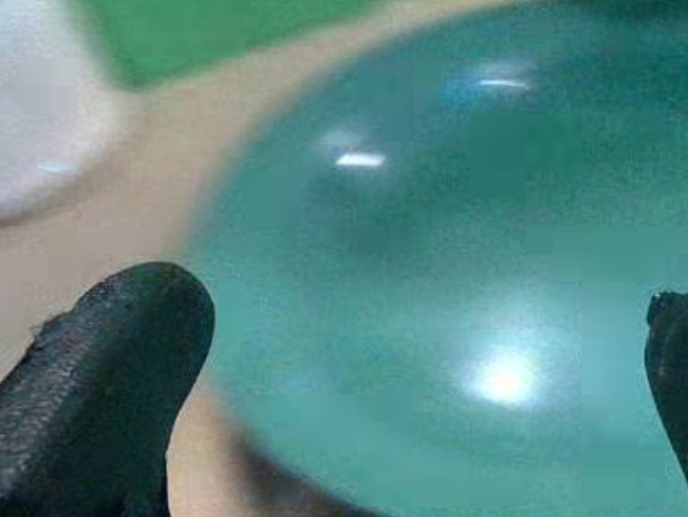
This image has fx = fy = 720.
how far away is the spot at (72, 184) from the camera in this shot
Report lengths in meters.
0.340 meters.
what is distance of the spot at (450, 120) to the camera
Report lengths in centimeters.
26.8 centimeters.
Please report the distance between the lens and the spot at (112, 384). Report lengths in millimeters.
71 millimeters.
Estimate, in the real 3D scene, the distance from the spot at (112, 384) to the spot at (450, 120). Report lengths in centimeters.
21.7 centimeters.
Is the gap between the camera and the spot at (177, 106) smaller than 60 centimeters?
Yes.
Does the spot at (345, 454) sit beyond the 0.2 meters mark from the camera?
No.
